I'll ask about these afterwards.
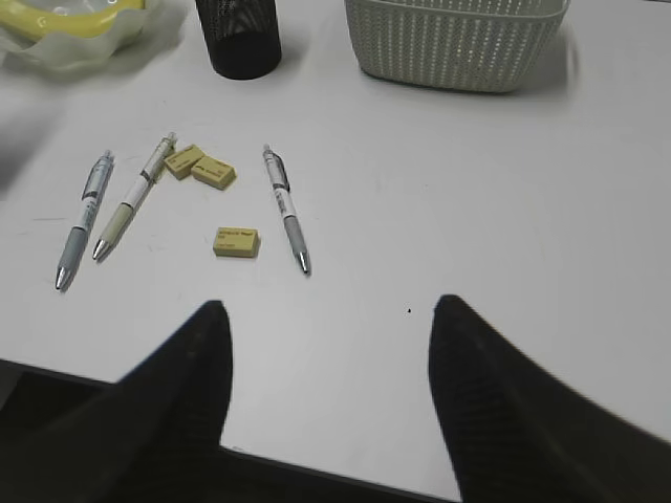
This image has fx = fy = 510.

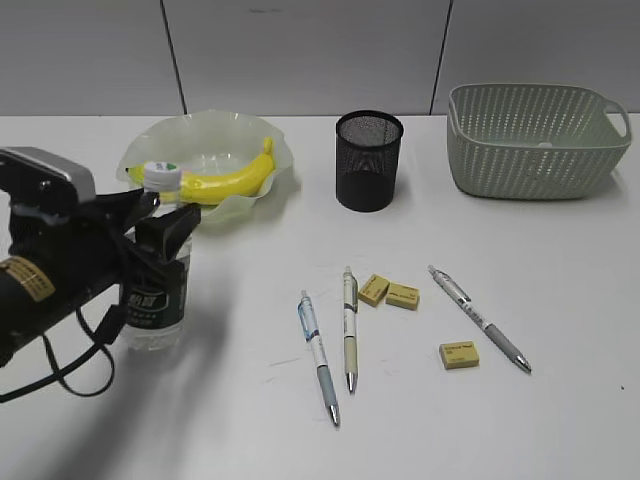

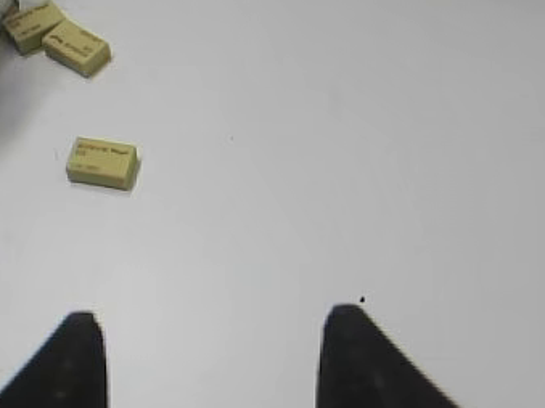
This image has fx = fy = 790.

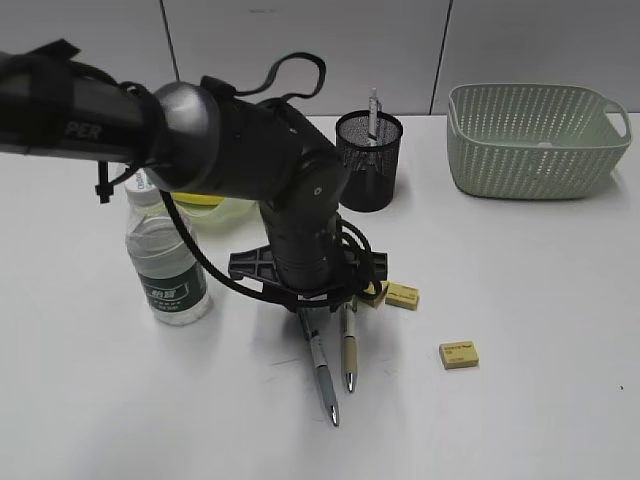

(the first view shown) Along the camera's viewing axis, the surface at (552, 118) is 46.9 centimetres out.
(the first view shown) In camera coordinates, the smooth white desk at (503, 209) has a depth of 40.7 centimetres.
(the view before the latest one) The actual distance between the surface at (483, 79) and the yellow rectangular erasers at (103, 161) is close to 20.1 centimetres.
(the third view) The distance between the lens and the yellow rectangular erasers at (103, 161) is 37.1 centimetres.
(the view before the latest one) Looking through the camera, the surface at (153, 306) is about 34.4 centimetres away.
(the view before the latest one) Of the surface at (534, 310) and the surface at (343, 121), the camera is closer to the surface at (534, 310).
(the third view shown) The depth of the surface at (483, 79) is 42.1 centimetres.
